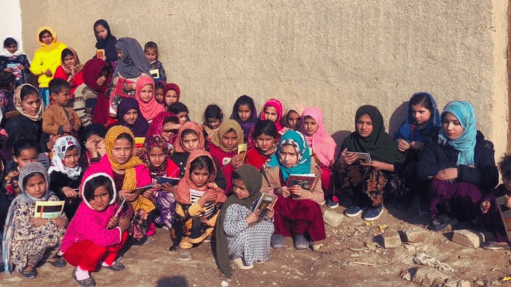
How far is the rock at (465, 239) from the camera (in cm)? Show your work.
Opposite edges: (453, 231), (482, 241)
Actual size ≈ 25.9 cm
Size in the image = √((482 - 453)² + (241 - 231)²) = 31 px
Focal length ≈ 630 px
Distance from the camera = focal length × actual size / size in the image = 630 × 25.9 / 31 = 526.4 cm
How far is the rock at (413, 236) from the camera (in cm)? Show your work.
Opposite edges: (400, 237), (427, 233)
Actual size ≈ 23.1 cm
Size in the image = √((427 - 400)² + (237 - 233)²) = 27 px
Distance from the camera = focal length × actual size / size in the image = 630 × 23.1 / 27 = 539.0 cm
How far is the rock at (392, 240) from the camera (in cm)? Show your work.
Opposite edges: (382, 239), (401, 239)
Actual size ≈ 15.9 cm
Size in the image = 401 - 382 = 19 px
Distance from the camera = focal length × actual size / size in the image = 630 × 15.9 / 19 = 527.2 cm
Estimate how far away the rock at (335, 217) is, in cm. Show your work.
Opposite edges: (323, 212), (343, 220)
Actual size ≈ 20.4 cm
Size in the image = √((343 - 323)² + (220 - 212)²) = 22 px
Distance from the camera = focal length × actual size / size in the image = 630 × 20.4 / 22 = 584.2 cm
